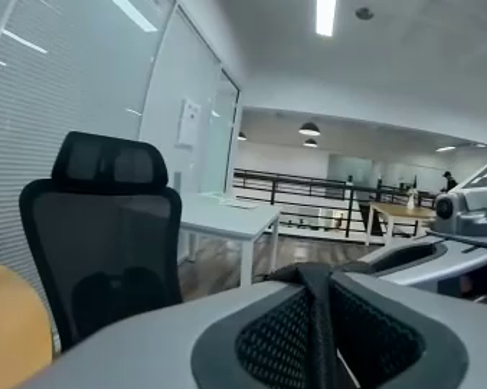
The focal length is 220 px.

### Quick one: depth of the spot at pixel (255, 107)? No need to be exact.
Close to 11 feet.

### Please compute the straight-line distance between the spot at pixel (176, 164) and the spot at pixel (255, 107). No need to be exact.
~6 feet

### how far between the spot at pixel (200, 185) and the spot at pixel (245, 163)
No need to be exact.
My estimate is 6 feet.

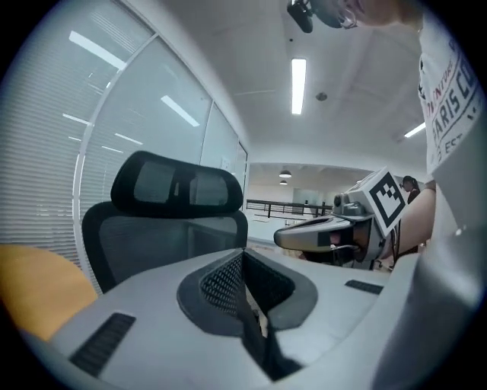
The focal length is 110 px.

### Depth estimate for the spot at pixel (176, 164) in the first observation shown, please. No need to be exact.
I'd estimate 7 feet.

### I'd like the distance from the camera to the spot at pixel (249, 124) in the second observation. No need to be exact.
Close to 9 feet.

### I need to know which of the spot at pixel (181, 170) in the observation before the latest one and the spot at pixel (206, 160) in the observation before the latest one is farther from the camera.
The spot at pixel (206, 160) in the observation before the latest one is the farther one.

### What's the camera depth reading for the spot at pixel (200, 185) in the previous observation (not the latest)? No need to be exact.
Roughly 9 feet from the viewpoint.

